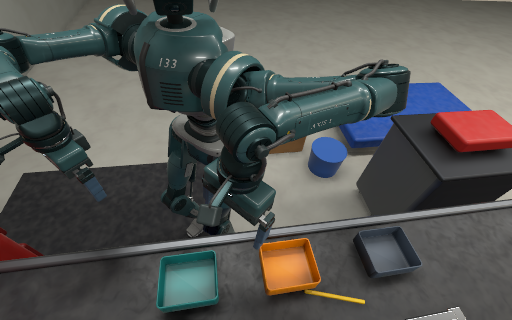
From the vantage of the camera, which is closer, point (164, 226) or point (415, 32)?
point (164, 226)

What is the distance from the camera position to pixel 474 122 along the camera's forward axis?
1.27 m

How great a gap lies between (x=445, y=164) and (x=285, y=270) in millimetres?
1060

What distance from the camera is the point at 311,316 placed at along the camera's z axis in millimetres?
573

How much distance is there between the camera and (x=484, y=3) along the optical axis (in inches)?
233.80

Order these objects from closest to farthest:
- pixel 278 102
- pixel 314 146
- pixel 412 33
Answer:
pixel 278 102 < pixel 314 146 < pixel 412 33

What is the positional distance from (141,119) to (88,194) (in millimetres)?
882

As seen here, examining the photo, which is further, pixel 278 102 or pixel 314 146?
pixel 314 146

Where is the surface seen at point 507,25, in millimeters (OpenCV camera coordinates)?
(5057, -2704, 4979)

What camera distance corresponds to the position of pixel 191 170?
116.4cm

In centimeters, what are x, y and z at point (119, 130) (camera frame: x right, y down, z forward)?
(-125.2, -27.1, 227.1)

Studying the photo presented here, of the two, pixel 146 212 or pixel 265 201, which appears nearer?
pixel 265 201

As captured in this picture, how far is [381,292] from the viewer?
61.7 centimetres

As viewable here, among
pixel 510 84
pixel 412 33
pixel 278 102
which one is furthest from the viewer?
pixel 412 33

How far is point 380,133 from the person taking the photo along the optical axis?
7.166ft

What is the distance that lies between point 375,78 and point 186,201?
1089 mm

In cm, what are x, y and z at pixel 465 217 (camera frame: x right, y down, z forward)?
(66.0, 18.1, 78.0)

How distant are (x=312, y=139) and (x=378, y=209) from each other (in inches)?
36.38

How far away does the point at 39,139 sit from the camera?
1.348 feet

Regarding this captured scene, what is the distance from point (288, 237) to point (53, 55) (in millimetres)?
762

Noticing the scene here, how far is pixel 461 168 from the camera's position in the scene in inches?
47.23

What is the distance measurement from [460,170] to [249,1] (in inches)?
196.46

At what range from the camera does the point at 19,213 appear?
166.3 centimetres
